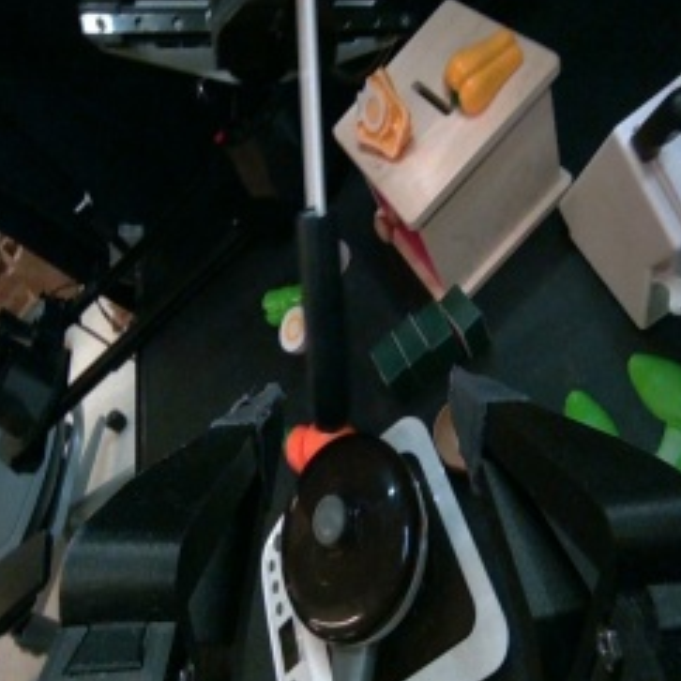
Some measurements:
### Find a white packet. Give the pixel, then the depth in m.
Not in this picture

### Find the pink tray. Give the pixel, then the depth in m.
Not found

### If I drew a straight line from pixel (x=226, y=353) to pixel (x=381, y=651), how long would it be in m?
Roughly 0.35 metres

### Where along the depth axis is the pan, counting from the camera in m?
Roughly 0.30 metres

